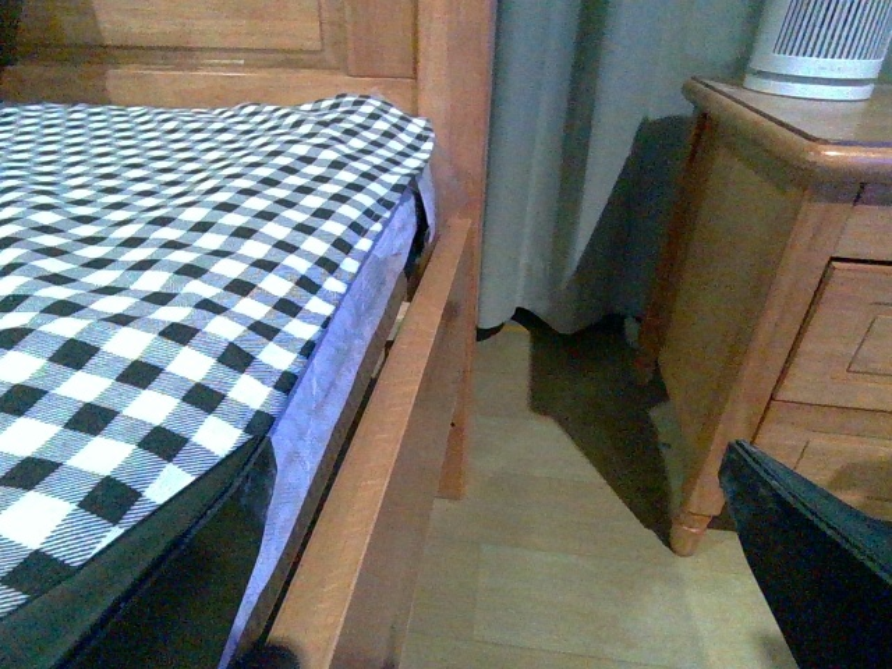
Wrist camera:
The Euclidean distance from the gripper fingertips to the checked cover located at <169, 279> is 15.2 cm.
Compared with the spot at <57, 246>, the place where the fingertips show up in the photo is lower.
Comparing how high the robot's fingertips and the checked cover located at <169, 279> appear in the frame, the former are lower.
